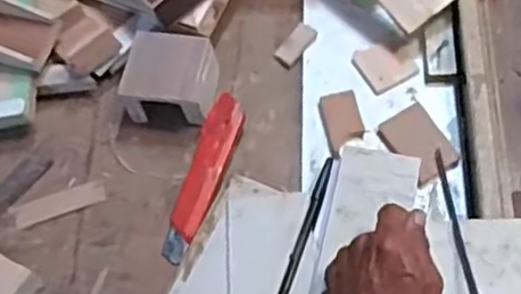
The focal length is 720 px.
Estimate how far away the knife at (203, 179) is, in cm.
61.0
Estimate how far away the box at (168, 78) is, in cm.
63.3
